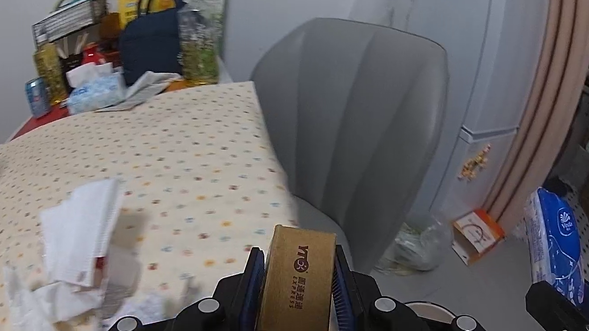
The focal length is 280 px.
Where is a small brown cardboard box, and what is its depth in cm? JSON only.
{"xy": [295, 299], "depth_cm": 9.5}
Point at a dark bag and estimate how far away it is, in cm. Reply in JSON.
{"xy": [150, 43], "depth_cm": 53.6}
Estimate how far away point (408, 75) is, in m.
0.447
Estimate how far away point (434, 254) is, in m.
0.906
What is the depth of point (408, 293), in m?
0.967
